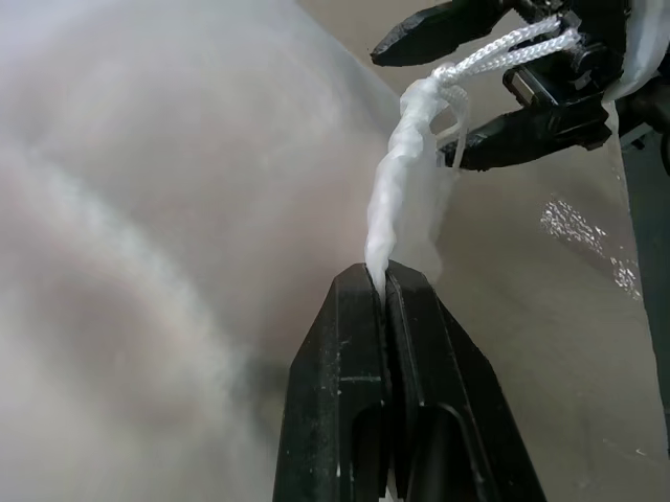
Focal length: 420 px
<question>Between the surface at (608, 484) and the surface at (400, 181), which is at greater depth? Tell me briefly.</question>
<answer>The surface at (608, 484) is the more distant one.</answer>
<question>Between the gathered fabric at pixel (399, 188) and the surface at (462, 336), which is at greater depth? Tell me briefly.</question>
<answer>The gathered fabric at pixel (399, 188) is the more distant one.</answer>
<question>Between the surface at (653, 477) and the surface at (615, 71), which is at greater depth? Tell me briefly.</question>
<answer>The surface at (653, 477) is the more distant one.</answer>
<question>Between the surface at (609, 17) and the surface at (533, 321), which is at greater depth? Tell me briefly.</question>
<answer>The surface at (533, 321) is the more distant one.</answer>
